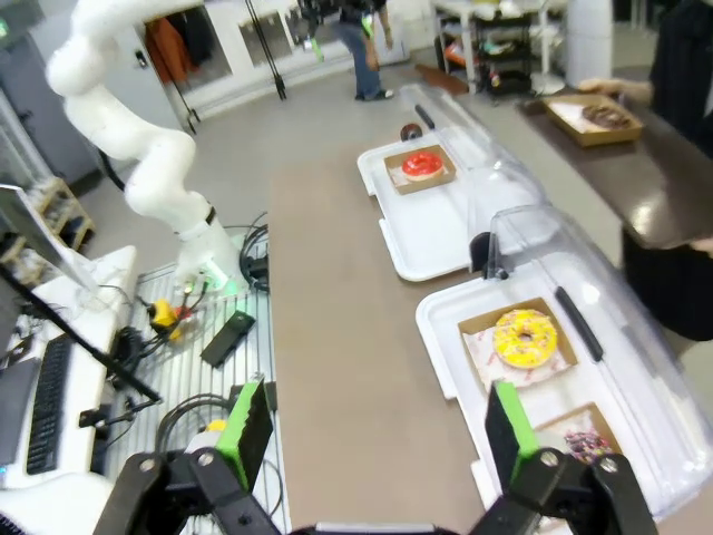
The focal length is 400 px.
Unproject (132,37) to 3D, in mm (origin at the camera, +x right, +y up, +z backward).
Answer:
(-2002, 2117, -2742)

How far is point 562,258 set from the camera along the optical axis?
2.077 ft

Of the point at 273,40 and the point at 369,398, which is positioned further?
the point at 273,40

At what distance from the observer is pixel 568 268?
0.620 meters

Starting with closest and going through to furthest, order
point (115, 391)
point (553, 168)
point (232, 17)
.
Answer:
1. point (115, 391)
2. point (553, 168)
3. point (232, 17)

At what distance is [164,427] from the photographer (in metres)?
0.750

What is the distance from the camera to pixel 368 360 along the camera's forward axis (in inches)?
24.63

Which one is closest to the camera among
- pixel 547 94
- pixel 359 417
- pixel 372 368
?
pixel 359 417

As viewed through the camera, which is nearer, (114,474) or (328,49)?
(114,474)

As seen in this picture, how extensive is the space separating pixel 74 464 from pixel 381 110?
9.913ft

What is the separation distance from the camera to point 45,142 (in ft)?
10.010

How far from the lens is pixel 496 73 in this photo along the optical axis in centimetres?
276.4

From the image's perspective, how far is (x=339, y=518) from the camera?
1.539 feet

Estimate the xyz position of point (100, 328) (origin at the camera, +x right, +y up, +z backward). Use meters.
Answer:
(-0.699, -0.144, -0.940)

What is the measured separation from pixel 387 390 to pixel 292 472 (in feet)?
0.608

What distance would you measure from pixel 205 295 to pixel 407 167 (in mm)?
600

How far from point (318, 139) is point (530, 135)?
1548 mm

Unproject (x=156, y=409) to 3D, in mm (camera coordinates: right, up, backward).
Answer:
(-471, -315, -832)

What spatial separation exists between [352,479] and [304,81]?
416.4cm

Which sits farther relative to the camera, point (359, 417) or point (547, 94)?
point (547, 94)

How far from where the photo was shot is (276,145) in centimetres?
303.6

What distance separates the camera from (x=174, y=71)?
329.2 centimetres

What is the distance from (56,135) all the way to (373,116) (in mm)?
3152
